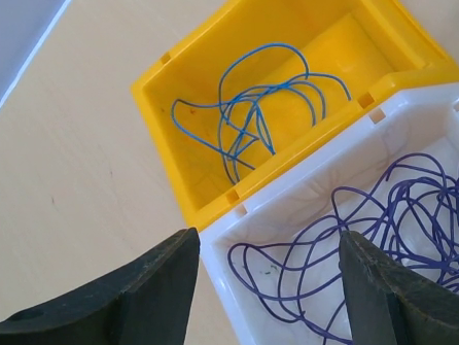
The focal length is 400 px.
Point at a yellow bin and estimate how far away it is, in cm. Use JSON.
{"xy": [320, 1], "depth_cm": 28.0}
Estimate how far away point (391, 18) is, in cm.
24.5
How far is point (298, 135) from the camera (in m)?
0.301
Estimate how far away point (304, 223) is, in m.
0.271
